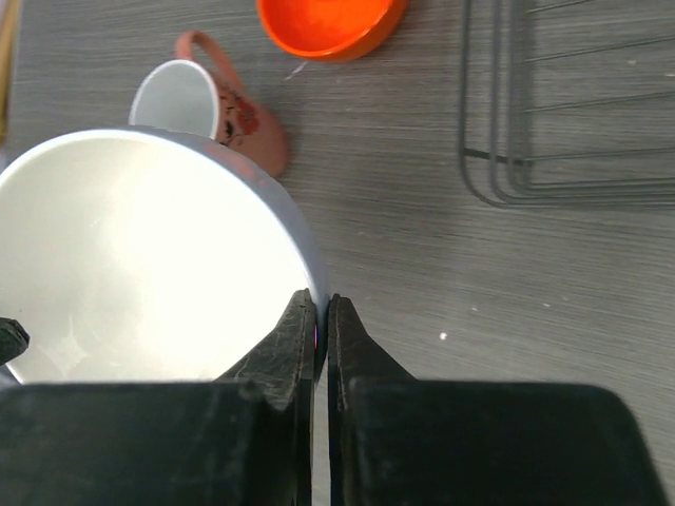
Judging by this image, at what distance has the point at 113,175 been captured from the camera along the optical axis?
0.15 meters

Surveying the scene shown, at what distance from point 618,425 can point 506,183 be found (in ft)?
0.95

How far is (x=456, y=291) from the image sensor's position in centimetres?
31.5

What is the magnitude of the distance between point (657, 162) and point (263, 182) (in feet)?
0.81

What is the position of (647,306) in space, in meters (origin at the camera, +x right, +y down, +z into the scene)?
(0.180, 0.031, 0.265)

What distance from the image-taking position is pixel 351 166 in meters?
0.35

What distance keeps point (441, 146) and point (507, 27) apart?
86 mm

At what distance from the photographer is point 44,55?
538 millimetres

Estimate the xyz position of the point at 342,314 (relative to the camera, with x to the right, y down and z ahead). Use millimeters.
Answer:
(1, 17, 123)

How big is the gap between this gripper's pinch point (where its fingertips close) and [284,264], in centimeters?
1.9

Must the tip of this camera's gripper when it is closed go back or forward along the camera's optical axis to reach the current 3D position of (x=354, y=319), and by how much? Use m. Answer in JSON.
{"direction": "back", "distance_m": 0.030}

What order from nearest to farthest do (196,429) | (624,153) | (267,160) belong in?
1. (196,429)
2. (624,153)
3. (267,160)

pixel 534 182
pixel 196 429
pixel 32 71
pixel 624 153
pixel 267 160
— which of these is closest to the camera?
pixel 196 429

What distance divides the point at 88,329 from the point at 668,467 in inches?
12.28

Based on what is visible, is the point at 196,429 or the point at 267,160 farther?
the point at 267,160

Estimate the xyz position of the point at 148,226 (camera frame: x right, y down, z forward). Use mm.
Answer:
(-69, -10, 166)

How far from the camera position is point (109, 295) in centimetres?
17.4

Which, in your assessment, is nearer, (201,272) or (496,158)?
(201,272)

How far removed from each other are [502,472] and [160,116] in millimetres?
347

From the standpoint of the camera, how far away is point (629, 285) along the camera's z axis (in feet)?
0.88

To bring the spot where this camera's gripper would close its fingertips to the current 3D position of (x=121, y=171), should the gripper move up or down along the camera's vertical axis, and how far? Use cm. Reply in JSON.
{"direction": "up", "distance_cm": 4.5}

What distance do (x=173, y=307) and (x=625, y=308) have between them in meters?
0.25

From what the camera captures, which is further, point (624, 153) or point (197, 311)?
point (624, 153)

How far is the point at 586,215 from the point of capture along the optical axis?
27.9 centimetres

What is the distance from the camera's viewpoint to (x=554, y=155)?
285 mm

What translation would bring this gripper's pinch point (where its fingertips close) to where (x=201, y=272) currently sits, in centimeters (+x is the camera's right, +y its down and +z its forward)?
(-4.7, -1.0, 2.3)

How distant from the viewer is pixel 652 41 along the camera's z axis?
262 millimetres
